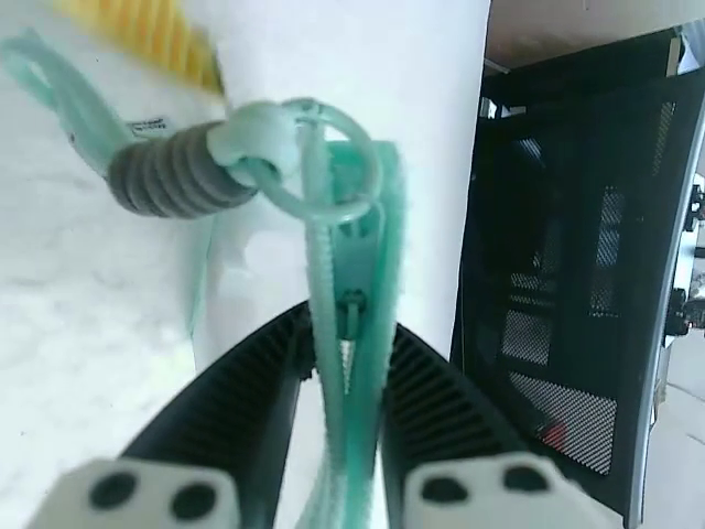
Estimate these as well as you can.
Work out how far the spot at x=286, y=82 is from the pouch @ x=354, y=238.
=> 25.9 cm.
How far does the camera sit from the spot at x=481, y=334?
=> 61.8 cm.
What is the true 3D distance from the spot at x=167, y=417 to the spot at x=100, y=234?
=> 18.2 cm.
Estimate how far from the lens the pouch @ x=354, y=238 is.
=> 9.9 cm.
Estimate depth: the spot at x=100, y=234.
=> 24.3 cm.
